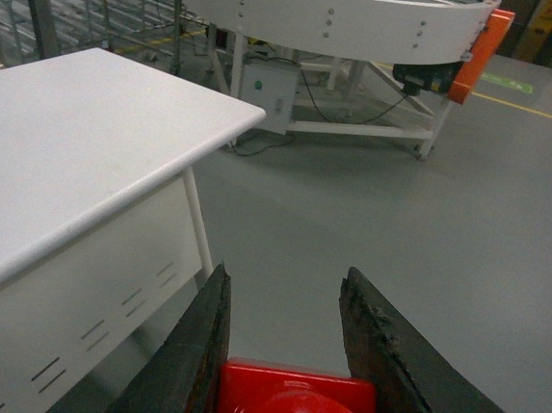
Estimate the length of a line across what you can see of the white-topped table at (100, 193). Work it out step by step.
Actual span: about 69.2 cm
Edges: (100, 49), (100, 364)
Span in pixels = 364 - 49 = 315 px
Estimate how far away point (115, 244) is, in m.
0.70
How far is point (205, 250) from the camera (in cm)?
93.0
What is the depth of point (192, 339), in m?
0.07
